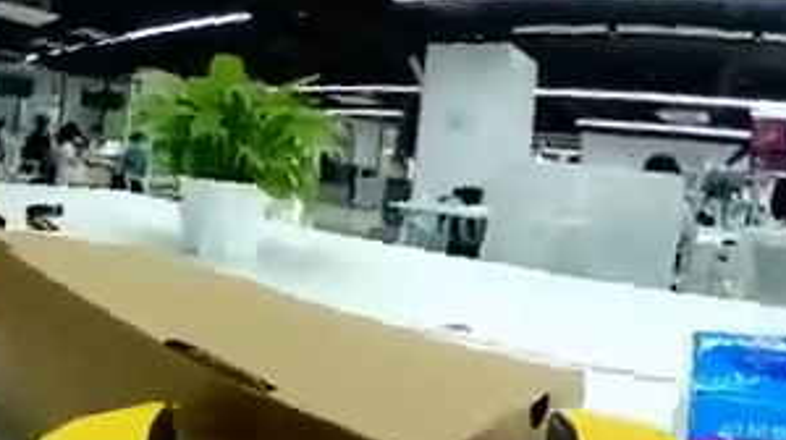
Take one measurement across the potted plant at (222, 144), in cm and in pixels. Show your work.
Actual size ≈ 27.0 cm
Edge pixels: (184, 223), (255, 80)
Size in the image = √((255 - 184)² + (223 - 80)²) = 160 px
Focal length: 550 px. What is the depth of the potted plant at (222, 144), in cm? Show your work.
Depth = focal length · actual size / size in the image = 550 · 27.0 / 160 = 92.8 cm
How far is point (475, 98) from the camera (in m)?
5.868
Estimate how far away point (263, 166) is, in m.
0.873
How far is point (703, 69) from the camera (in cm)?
480.4
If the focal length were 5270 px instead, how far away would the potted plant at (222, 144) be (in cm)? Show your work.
Depth = focal length · actual size / size in the image = 5270 · 27.0 / 160 = 889.3 cm
